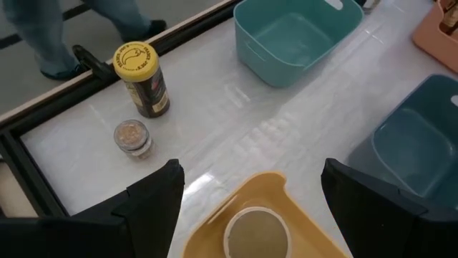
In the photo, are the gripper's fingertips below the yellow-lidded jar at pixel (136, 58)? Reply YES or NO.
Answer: YES.
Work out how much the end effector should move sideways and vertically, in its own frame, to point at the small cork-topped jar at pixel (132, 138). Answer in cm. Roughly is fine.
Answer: 13 cm left; 5 cm down.
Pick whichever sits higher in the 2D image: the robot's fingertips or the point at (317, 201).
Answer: The robot's fingertips.
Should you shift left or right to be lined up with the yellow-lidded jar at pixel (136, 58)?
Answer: Left.
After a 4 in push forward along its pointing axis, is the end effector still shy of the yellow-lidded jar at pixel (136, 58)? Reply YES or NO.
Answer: YES.
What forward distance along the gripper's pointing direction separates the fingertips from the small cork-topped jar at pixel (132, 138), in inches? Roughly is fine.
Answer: 7 in.
